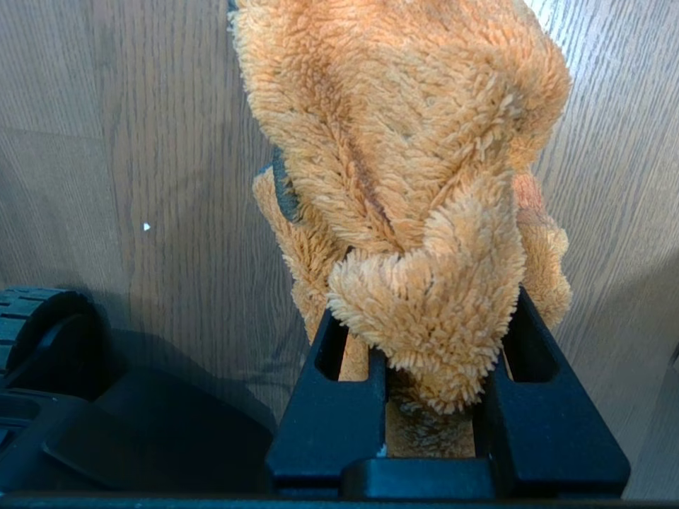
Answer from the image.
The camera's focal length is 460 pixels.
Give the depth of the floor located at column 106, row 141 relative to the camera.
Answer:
about 440 mm
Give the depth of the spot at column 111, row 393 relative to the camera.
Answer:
about 440 mm
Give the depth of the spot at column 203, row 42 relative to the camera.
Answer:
about 394 mm
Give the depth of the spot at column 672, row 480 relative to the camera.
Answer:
about 583 mm
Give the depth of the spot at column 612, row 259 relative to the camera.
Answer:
about 441 mm
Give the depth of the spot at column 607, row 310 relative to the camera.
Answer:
about 466 mm
